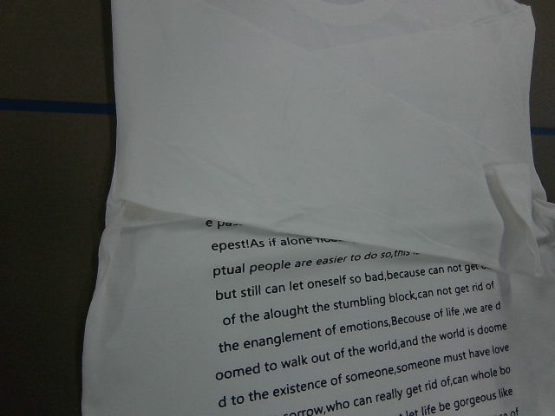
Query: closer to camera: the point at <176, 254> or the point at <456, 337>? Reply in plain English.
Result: Between the point at <176, 254> and the point at <456, 337>, the one more in the foreground is the point at <176, 254>.
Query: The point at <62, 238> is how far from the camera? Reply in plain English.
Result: The range from the camera to the point at <62, 238> is 0.33 m.
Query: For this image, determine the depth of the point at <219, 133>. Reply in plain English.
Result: The point at <219, 133> appears at a camera distance of 0.38 m.
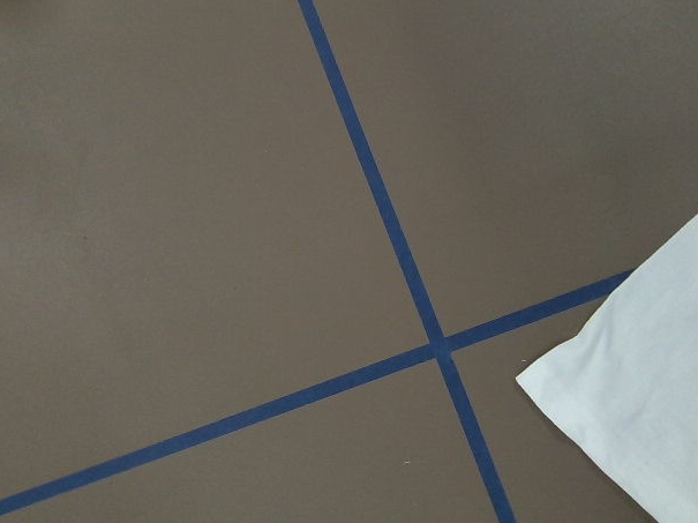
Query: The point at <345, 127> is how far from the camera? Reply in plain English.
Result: The range from the camera to the point at <345, 127> is 0.38 m.
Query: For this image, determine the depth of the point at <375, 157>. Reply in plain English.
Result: The point at <375, 157> appears at a camera distance of 0.37 m.
